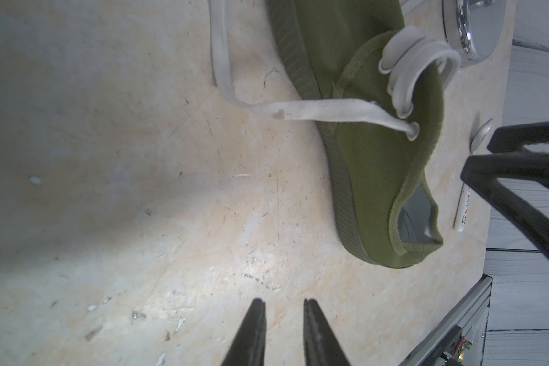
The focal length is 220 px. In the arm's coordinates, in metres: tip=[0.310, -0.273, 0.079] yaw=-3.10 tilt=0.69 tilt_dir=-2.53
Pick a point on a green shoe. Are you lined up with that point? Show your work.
Green shoe: at (347, 55)
Going straight down, the gripper lands at: (224, 253)
Gap right in the picture ~ 0.059 m
Gap up in the picture ~ 0.115 m
Picture right, in the arm's axes = (cos(yaw), sin(yaw)) = (cos(-3.10), sin(-3.10)) = (-0.999, -0.042)
Picture up, in the arm's axes = (-sin(yaw), cos(yaw)) = (0.042, -0.999)
Move = gap right * picture right + gap up * picture up = 0.059 * (-0.999, -0.042) + 0.115 * (0.042, -0.999) = (-0.054, -0.117) m
Target = tip + move = (0.310, -0.273) + (-0.054, -0.117) = (0.256, -0.390) m
Distance to move = sqrt((-0.054)**2 + (-0.117)**2) = 0.129 m
Lined up (within 0.02 m)? 0.129 >= 0.02, so no
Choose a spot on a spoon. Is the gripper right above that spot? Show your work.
Spoon: at (479, 137)
Going straight down, the gripper lands at: (224, 253)
Gap right in the picture ~ 0.432 m
Gap up in the picture ~ 0.087 m
Picture right, in the arm's axes = (cos(yaw), sin(yaw)) = (cos(-3.10), sin(-3.10)) = (-0.999, -0.042)
Picture up, in the arm's axes = (-sin(yaw), cos(yaw)) = (0.042, -0.999)
Move = gap right * picture right + gap up * picture up = 0.432 * (-0.999, -0.042) + 0.087 * (0.042, -0.999) = (-0.428, -0.105) m
Target = tip + move = (0.310, -0.273) + (-0.428, -0.105) = (-0.118, -0.378) m
Distance to move = sqrt((-0.428)**2 + (-0.105)**2) = 0.441 m
Lined up (within 0.02 m)? 0.441 >= 0.02, so no
